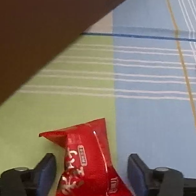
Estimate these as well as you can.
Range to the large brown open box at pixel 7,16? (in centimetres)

14.2 centimeters

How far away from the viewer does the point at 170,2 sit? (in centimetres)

27.3 centimeters

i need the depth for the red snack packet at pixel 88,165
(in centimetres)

13.2 centimeters

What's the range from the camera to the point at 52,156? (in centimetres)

13.1 centimeters

